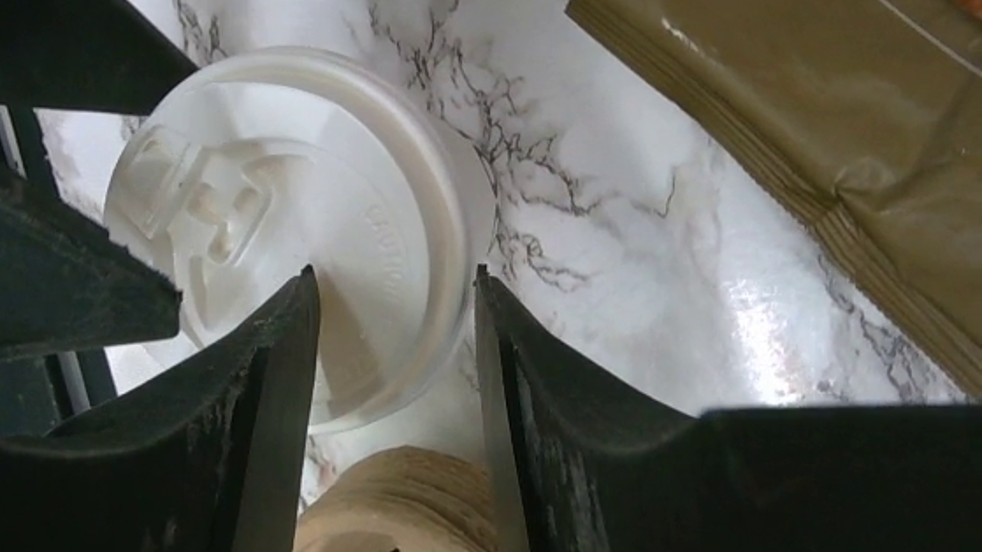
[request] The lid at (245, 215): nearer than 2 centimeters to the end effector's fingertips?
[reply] no
